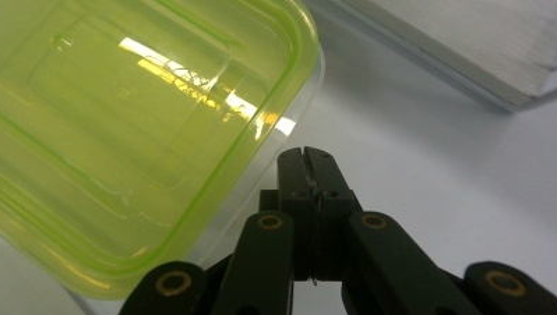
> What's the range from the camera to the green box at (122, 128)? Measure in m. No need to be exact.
Looks like 0.14m.
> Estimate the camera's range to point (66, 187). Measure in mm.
Estimated at 131mm.
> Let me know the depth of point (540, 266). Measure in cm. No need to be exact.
Point (540, 266) sits about 14cm away.
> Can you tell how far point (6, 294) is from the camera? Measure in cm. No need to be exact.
Its depth is about 13cm.
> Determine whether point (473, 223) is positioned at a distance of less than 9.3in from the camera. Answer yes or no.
Yes.
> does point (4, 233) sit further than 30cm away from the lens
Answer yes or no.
No.
